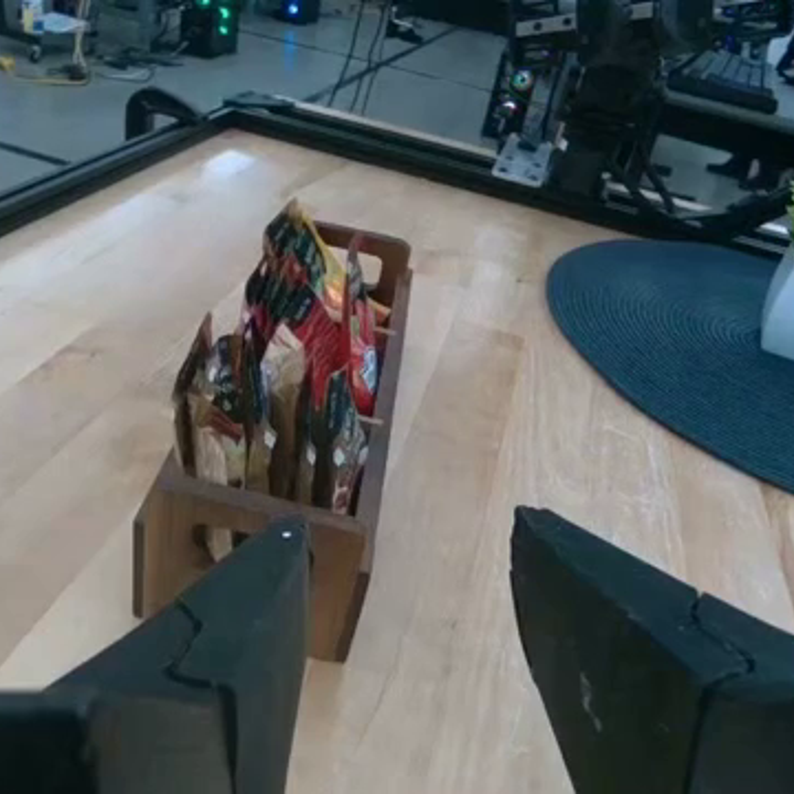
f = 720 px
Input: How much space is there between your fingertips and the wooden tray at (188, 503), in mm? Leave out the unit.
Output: 128
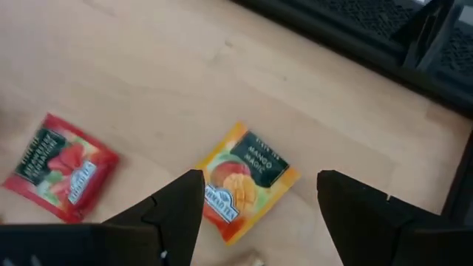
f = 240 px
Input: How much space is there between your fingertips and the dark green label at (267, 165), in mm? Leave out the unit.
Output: 78
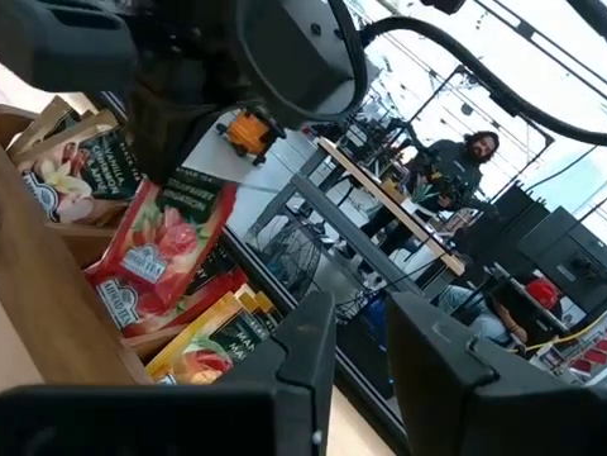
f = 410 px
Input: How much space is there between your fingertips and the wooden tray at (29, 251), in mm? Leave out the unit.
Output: 183
